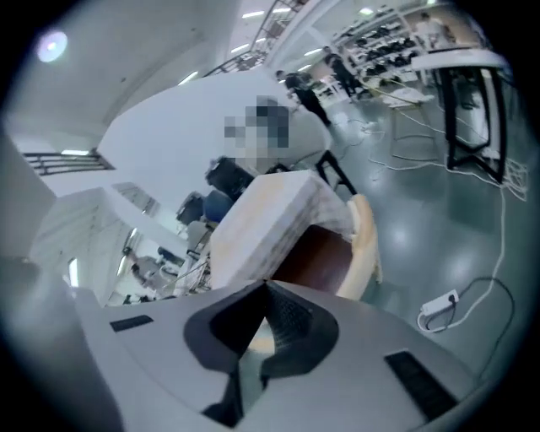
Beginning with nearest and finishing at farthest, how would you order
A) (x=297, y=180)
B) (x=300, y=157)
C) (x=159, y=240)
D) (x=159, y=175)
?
1. (x=297, y=180)
2. (x=300, y=157)
3. (x=159, y=240)
4. (x=159, y=175)

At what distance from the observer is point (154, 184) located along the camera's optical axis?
2.074 m

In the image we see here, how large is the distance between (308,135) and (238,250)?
0.733m

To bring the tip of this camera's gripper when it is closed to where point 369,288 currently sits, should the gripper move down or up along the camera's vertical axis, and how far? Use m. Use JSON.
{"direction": "down", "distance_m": 0.347}

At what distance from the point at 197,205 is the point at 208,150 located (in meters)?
1.213

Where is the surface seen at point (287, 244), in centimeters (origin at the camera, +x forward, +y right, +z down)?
(46.8, 7.6, 9.2)

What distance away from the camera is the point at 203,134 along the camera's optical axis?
2.119m

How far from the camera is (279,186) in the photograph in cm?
55.1

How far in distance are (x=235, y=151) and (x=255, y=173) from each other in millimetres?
634

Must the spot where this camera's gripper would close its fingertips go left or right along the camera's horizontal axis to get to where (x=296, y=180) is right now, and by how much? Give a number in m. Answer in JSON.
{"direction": "right", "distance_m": 0.122}

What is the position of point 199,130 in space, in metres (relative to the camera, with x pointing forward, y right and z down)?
(2.059, -1.341, -1.782)

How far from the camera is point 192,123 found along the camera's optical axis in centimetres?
196.4

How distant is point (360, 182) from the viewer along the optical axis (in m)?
1.012

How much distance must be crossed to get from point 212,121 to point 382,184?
9.666ft

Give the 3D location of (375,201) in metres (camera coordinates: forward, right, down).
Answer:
(0.824, 0.852, -0.146)

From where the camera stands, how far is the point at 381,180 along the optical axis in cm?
85.4

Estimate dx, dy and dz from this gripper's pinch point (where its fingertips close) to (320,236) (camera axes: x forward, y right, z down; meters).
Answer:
(0.416, 0.236, 0.020)

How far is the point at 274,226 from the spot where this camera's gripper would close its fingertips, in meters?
0.325

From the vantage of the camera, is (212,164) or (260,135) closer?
(212,164)

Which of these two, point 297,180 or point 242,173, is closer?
point 297,180

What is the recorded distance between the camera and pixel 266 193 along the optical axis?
61.7 cm

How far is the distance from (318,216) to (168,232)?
7.488 feet

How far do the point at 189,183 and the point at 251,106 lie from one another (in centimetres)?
211.4

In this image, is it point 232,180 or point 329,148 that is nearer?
point 329,148

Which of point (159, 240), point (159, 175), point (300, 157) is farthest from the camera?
point (159, 175)

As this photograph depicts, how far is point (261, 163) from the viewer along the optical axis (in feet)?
8.126

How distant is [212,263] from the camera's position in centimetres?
59.1
